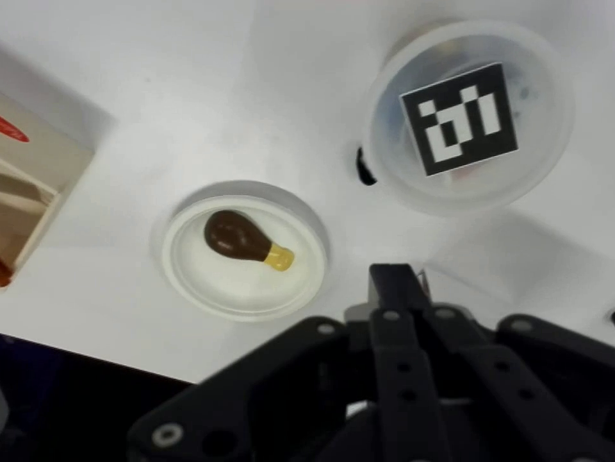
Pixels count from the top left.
Prompt: gripper aperture needed for the lid near (460, 50)? Measure in inches.
Response: About 4.6 in

Prompt: How far into the scene is the lid near (460, 50), counting from the camera? Measure in inches.
Response: About 9.8 in

